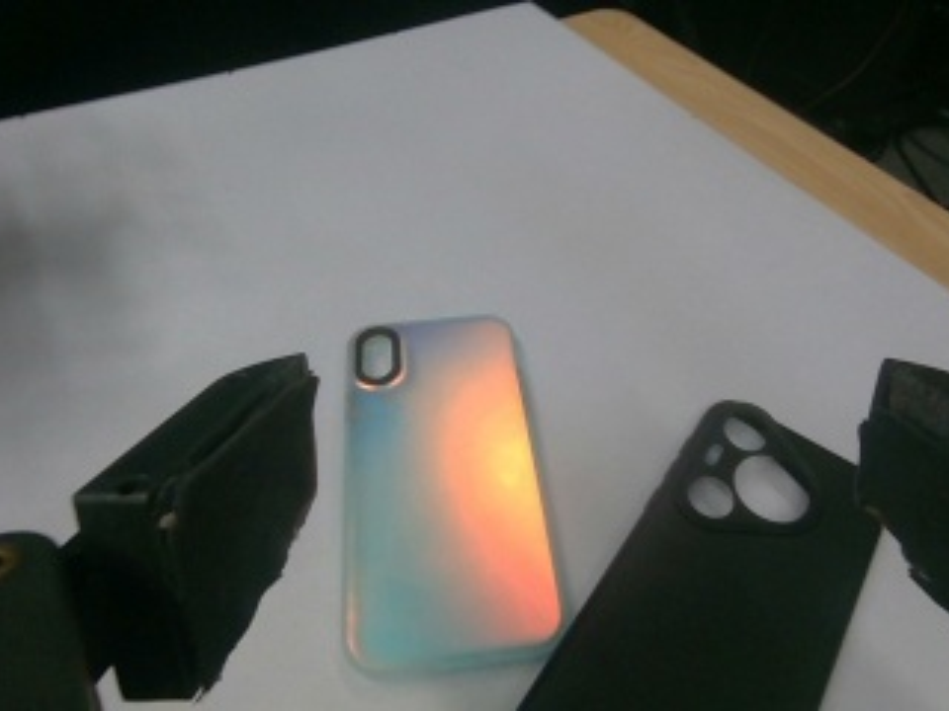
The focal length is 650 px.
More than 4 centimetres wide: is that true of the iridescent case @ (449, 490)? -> Yep.
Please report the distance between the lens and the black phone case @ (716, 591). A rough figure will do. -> 22 centimetres.
